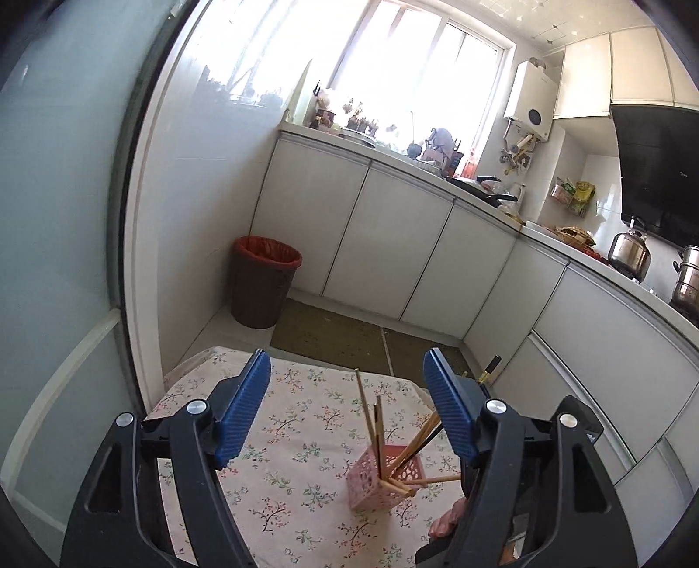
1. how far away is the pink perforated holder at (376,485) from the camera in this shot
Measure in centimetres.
It's roughly 25.8 centimetres from the lens.
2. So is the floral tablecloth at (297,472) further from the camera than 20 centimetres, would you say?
yes
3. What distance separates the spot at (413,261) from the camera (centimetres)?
Roughly 119.2 centimetres from the viewpoint.
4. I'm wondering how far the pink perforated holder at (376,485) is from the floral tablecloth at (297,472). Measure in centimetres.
My estimate is 13.5 centimetres.
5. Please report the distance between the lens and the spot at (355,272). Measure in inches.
Looks like 47.7 inches.
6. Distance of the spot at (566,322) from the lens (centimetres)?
That's 73.8 centimetres.
